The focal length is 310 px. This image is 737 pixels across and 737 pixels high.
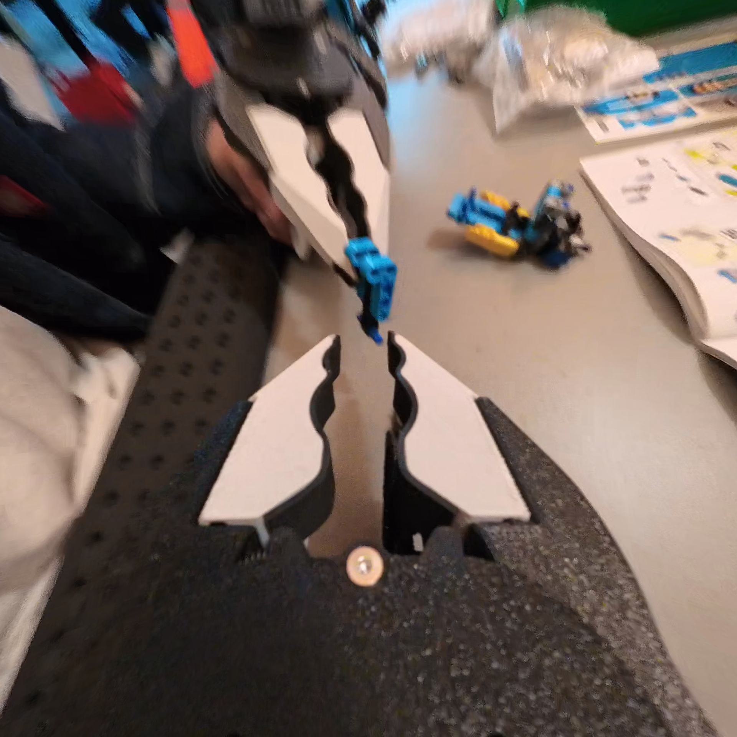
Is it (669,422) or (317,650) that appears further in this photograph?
(669,422)

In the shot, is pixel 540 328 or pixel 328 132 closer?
pixel 328 132

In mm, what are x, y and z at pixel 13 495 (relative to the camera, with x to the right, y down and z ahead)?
(-230, 83, 201)

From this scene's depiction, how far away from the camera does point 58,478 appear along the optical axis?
22.8 cm

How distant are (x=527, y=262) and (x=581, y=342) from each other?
2.93 inches

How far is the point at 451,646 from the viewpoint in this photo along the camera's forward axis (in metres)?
0.043

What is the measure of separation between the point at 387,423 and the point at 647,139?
0.333 metres

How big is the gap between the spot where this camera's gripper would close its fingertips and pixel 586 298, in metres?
0.162

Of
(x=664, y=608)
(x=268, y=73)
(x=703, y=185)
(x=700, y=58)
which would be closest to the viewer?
(x=664, y=608)

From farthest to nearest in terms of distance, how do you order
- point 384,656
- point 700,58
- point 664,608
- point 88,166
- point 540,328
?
point 700,58 > point 88,166 > point 540,328 > point 664,608 > point 384,656

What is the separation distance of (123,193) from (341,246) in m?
0.256

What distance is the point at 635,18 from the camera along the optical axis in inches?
12.79

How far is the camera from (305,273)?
0.887 feet

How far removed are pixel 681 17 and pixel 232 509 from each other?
1.960 ft

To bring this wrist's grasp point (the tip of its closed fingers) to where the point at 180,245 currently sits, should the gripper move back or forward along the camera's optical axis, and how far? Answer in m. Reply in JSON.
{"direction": "forward", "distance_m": 0.178}

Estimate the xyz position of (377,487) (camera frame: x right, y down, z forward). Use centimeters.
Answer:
(0.5, 6.9, 17.9)

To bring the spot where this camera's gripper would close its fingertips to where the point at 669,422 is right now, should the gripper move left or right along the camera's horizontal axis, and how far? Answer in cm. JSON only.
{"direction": "right", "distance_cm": 16.2}

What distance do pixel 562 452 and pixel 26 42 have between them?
4802 millimetres

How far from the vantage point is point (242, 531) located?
2.39 inches

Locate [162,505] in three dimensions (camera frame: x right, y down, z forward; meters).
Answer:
(-0.044, 0.029, 0.065)

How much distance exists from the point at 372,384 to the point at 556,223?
16.7 centimetres

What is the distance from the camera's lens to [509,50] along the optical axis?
0.300m

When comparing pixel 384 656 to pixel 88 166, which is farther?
pixel 88 166

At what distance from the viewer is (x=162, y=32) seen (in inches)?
94.92

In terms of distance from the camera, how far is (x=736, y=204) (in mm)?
210

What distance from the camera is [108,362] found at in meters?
0.305

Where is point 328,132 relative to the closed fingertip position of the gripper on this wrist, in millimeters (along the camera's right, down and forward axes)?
(-21, -113, 15)
